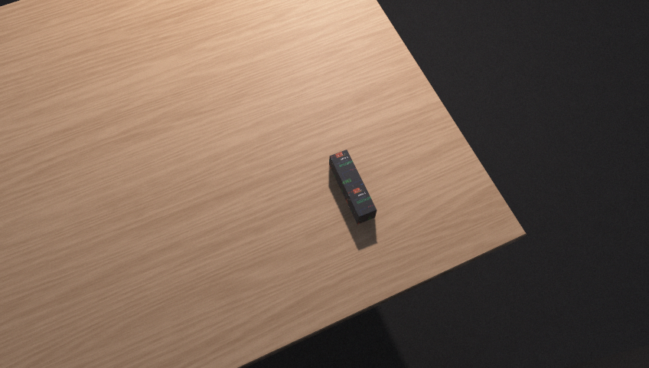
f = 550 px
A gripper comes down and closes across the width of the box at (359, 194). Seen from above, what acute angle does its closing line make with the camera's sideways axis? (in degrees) 24
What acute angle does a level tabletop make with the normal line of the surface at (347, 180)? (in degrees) 90
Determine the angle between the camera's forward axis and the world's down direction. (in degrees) 24
